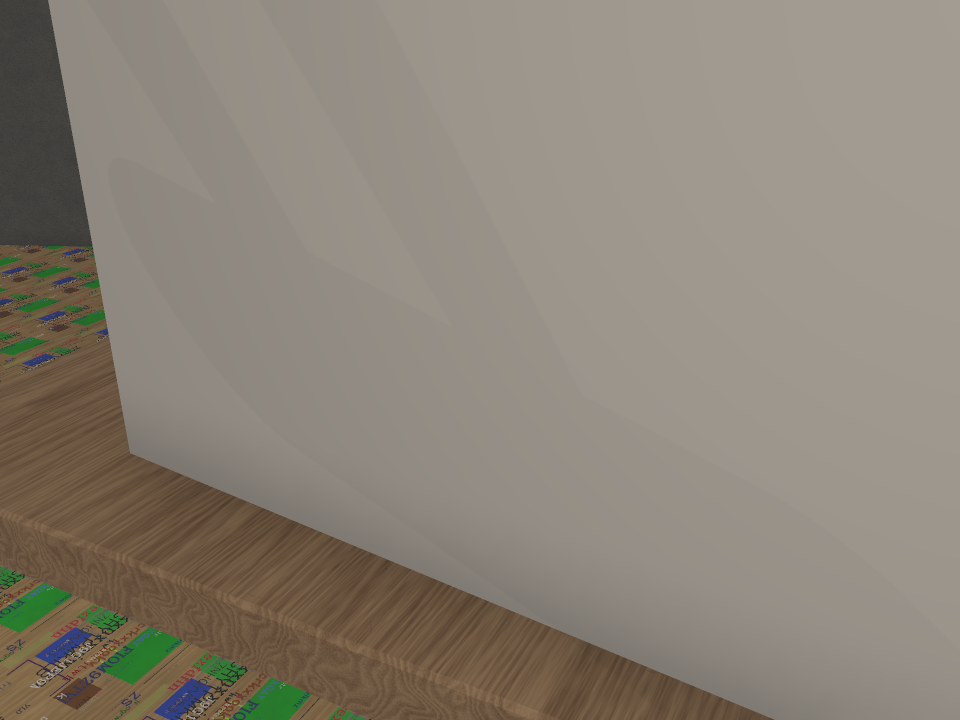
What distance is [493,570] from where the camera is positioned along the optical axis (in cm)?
29.9

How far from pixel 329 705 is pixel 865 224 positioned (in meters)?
1.189

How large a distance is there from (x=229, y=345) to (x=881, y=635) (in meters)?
0.234

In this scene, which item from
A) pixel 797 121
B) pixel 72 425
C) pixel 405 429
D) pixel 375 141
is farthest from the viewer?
pixel 72 425

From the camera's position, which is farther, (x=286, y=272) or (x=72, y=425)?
(x=72, y=425)

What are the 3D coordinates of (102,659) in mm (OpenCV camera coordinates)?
(-552, 438, 1319)

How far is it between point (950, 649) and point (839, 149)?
0.410ft

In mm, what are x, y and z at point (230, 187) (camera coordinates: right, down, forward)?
(-84, -58, 305)

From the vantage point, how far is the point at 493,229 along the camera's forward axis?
0.253 metres

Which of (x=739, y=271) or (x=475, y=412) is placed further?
(x=475, y=412)

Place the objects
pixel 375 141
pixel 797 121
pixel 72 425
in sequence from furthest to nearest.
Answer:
pixel 72 425, pixel 375 141, pixel 797 121

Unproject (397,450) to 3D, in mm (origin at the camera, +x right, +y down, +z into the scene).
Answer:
(-28, 31, 304)

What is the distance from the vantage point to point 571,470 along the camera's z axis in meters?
0.267

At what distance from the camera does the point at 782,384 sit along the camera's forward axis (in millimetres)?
221

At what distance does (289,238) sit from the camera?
0.298 metres

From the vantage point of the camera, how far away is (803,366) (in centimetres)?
21.7

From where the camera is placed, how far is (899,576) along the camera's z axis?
22.2 cm

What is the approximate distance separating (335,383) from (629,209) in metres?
0.128

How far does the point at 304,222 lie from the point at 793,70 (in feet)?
0.520

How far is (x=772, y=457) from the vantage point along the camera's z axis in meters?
0.230

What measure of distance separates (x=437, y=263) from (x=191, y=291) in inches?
4.60

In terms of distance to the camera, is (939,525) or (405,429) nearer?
(939,525)

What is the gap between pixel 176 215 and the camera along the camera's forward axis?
1.069 feet
